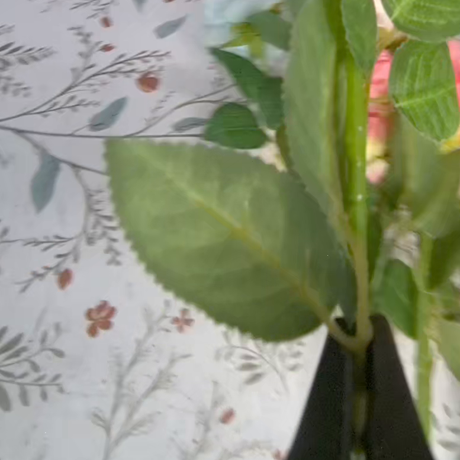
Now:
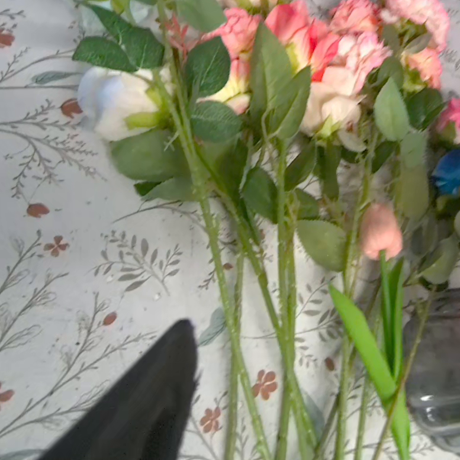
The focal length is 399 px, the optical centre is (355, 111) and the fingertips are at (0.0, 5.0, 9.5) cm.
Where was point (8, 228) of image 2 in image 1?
[141, 295]
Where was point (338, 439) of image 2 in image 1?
out of view
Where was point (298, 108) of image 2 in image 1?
[448, 197]
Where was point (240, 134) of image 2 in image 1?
[375, 207]
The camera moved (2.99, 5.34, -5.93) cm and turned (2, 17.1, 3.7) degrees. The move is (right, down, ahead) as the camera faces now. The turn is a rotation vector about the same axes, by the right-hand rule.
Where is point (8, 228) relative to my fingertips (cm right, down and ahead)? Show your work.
Same point in image 1: (141, 295)
Lens distortion: small
With the camera's turn undone = (141, 295) rotated by (-2, -17.1, -3.7) degrees = (-37, 383)
Disparity in y = 383 − 228 = 155 px
Pixels from centre = 383 − 111 = 272 px
Depth = (focal length × move down − pixels from centre × move ahead) / disparity = (399 × 5.34 − 272 × (-5.93)) / 155 = (2130.66 − (-1612.96)) / 155 = 3743.62 / 155 = 24.2 cm
Right of the camera ≈ -21.2 cm
Down from the camera ≈ 6.6 cm
From the fingertips = (right, down, depth) − fingertips = (-21.2, 6.6, 24.2) − (0.0, 5.0, 9.5) = (-21.2, 1.6, 14.7) cm
Would the fingertips close on that exact spot? no
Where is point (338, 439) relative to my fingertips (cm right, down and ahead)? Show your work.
Same point in image 1: out of view, so can't triangulate
Estimated depth ≈ 26.0 cm
Right of the camera ≈ -1.1 cm
Down from the camera ≈ 20.1 cm
From the fingertips = (right, down, depth) − fingertips = (-1.1, 20.1, 26.0) − (0.0, 5.0, 9.5) = (-1.1, 15.1, 16.5) cm
Would the fingertips close on that exact spot? no
